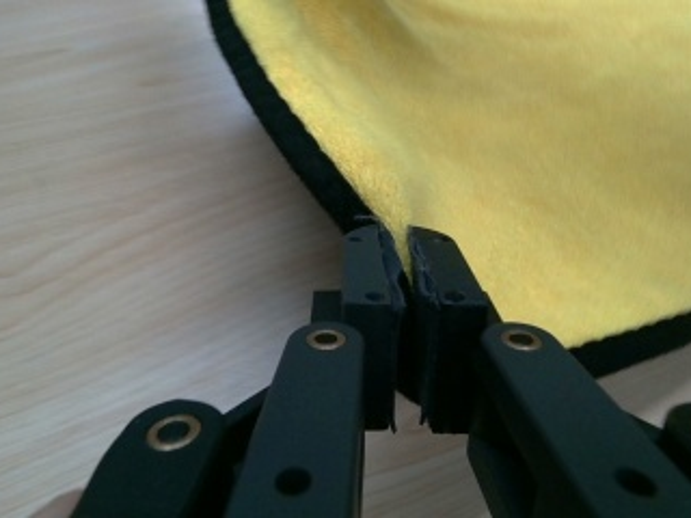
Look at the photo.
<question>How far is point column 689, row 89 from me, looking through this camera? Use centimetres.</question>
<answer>24.4</answer>
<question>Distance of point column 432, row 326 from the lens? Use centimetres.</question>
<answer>8.3</answer>
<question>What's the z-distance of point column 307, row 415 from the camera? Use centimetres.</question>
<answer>5.8</answer>
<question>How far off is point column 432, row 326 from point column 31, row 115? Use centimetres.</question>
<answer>26.1</answer>
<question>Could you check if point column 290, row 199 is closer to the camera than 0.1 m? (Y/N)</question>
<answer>N.</answer>
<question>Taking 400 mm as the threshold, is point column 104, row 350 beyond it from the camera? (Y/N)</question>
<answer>N.</answer>
